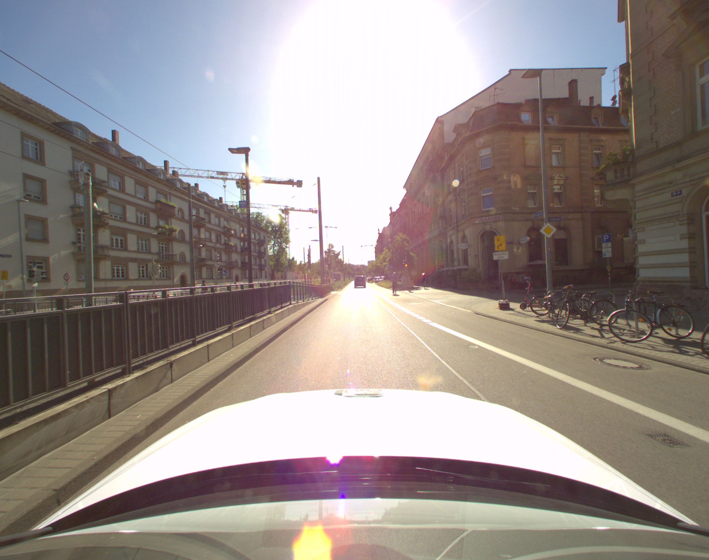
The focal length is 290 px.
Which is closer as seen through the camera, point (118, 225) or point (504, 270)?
point (504, 270)

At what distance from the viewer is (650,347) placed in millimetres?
5733

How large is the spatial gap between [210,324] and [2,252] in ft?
90.9

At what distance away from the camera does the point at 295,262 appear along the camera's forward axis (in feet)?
200

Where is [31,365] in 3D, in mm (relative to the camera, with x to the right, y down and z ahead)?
(-2669, 695, 2446)

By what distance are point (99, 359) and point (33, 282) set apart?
98.9 ft

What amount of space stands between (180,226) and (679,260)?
49.0 m

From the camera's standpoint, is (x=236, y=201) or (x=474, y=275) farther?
(x=474, y=275)

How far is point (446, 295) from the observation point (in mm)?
20614

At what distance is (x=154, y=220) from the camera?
37.1 meters

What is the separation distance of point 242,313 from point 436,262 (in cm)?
3627

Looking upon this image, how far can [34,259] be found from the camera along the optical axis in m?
23.4

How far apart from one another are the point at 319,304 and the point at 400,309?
16.1 ft

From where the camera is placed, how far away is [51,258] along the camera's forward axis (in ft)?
80.4

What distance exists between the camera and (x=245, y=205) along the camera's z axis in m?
7.95

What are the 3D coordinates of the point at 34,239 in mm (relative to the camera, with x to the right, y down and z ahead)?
(-25485, -3230, 23521)

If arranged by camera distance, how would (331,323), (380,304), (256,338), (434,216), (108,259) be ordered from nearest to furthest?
(256,338), (331,323), (380,304), (108,259), (434,216)

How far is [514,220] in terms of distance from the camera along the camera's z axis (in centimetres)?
2415

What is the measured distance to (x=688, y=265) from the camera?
916 centimetres

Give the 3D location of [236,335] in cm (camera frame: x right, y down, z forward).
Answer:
(-247, 114, 617)

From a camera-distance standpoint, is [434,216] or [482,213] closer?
[482,213]

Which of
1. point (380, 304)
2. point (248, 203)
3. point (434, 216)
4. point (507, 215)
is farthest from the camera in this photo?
point (434, 216)

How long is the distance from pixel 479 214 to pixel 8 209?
119 ft
